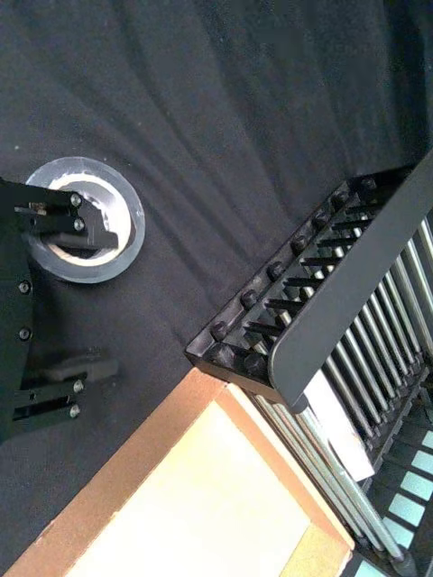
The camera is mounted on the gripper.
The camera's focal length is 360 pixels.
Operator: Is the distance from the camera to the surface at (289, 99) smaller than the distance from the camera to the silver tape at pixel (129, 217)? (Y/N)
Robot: N
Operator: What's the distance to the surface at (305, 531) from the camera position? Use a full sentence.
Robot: The surface at (305, 531) is at a depth of 30.2 centimetres.
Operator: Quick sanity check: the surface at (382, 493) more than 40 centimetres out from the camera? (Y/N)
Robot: N
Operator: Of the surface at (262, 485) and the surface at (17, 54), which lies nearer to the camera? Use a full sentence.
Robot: Depth-wise, of the surface at (262, 485) and the surface at (17, 54), the nearer is the surface at (17, 54).
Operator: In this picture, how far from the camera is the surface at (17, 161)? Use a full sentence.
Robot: The surface at (17, 161) lies at roughly 17.1 centimetres from the camera.
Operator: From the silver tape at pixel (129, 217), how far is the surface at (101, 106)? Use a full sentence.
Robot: Measured in 3D, the distance from the silver tape at pixel (129, 217) to the surface at (101, 106) is 6.8 centimetres.
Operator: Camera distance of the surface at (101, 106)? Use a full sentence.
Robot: From the viewpoint of this photo, the surface at (101, 106) is 19.3 centimetres away.
